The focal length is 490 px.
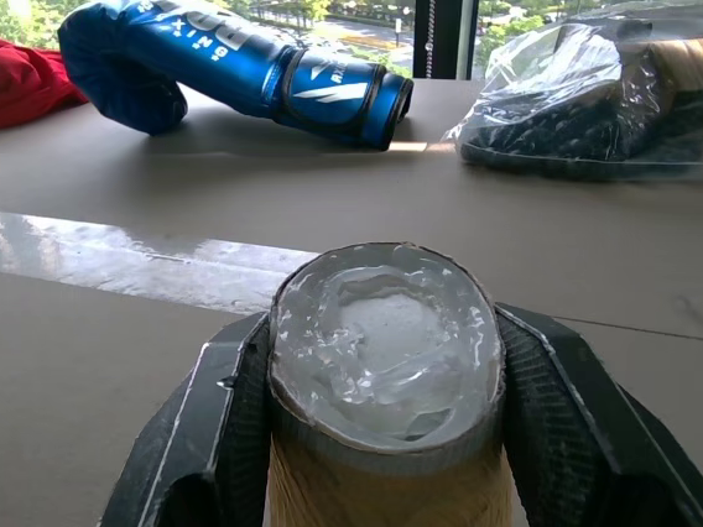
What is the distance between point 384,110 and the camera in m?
0.36

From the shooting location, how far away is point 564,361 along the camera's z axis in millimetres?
73

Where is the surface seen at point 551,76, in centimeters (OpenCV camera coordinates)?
(13.6, -12.7, 34.2)

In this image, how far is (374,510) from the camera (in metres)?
0.08

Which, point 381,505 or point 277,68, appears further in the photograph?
point 277,68

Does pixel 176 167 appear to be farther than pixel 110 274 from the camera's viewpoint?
Yes

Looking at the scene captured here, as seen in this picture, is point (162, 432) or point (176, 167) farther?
point (176, 167)

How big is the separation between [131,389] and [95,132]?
35.6 centimetres

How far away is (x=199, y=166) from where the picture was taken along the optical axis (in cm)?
35.7

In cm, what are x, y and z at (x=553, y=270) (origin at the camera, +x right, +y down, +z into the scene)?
(8.9, 0.3, 22.0)

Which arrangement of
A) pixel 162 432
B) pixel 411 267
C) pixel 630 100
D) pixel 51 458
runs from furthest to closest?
pixel 630 100
pixel 51 458
pixel 411 267
pixel 162 432

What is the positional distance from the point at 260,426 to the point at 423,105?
16.30 inches

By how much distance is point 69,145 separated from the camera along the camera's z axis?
416 mm

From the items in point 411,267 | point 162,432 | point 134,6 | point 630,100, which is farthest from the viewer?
point 134,6

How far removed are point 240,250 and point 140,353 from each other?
79 mm

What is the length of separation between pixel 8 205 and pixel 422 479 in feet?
1.13

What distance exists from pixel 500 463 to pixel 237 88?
1.123 ft

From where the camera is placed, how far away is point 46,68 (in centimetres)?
46.5

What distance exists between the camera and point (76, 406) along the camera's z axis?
16.4cm

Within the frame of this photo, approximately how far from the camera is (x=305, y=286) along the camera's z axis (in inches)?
4.03

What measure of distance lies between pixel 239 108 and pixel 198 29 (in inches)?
2.49

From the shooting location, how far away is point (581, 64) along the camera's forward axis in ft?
1.06

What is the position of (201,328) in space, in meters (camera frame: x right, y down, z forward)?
(-0.061, 0.027, 0.198)
